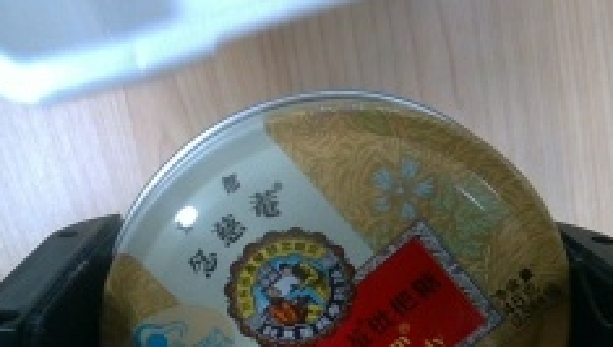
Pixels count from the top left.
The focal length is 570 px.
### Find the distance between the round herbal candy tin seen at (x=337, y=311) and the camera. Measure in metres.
0.078

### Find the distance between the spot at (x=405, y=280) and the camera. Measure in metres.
0.079

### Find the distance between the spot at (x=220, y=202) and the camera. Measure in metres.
0.075

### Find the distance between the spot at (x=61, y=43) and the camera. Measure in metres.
0.225

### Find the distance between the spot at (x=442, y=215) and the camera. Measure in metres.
0.078

